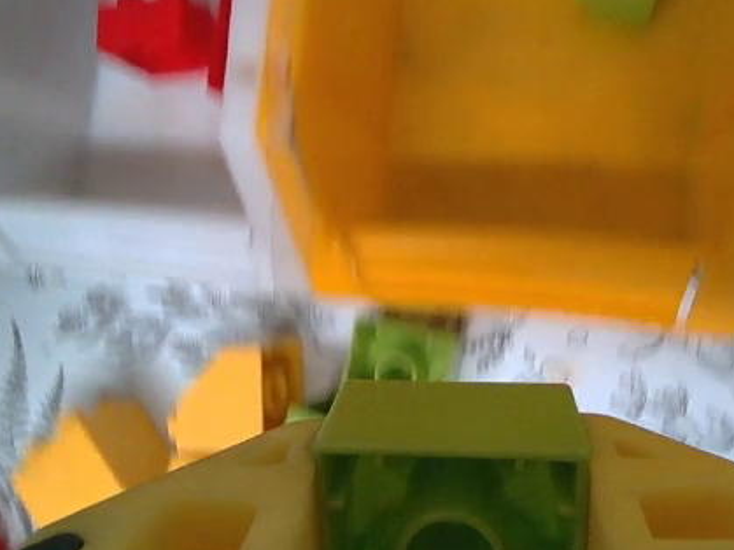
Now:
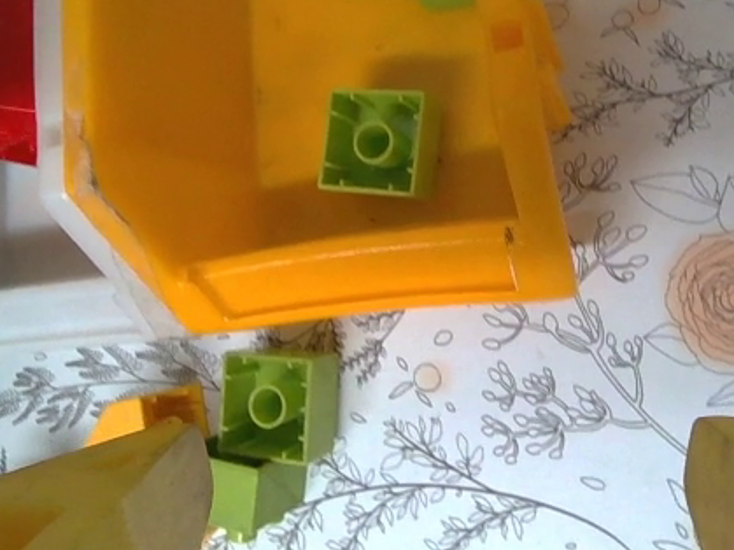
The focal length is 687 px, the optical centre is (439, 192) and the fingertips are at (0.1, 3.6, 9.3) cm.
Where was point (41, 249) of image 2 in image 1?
[132, 167]
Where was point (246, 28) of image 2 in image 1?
out of view
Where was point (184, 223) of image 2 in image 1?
[343, 182]
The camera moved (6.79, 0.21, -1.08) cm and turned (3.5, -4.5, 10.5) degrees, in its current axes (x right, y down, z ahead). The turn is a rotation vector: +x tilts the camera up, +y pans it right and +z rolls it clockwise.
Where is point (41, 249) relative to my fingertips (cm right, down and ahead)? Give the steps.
Match in image 1: (132, 167)
Lens distortion: small
Without the rotation = (132, 167) rotated by (-3.5, 4.5, -10.5) degrees = (198, 259)
Parallax in x = 198 − 41 = 157 px
Pixels from centre = 198 − 439 = -241 px
Depth = (focal length × move right − pixels from centre × move ahead) / parallax = (687 × 6.79 − (-241) × (-1.08)) / 157 = (4664.73 − 260.28) / 157 = 4404.45 / 157 = 28.1 cm
Right of the camera ≈ -16.5 cm
Down from the camera ≈ 2.4 cm
Offset = (right, down, depth) − fingertips = (-16.5, 2.4, 28.1) − (0.1, 3.6, 9.3) = (-16.6, -1.2, 18.8) cm
Would the fingertips close on that exact spot? no
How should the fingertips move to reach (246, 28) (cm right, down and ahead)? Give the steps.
Match in image 1: out of view, so can't triangulate
Depth by eye ≈ 24.7 cm
Right of the camera = (x − centre x) × depth / focal length = (246 − 439) × 24.7 / 687 = -6.9 cm
Down from the camera = (y − centre y) × depth / focal length = (28 − 192) × 24.7 / 687 = -5.9 cm
Offset = (right, down, depth) − fingertips = (-6.9, -5.9, 24.7) − (0.1, 3.6, 9.3) = (-7.0, -9.5, 15.4) cm
Would the fingertips close on that exact spot? no
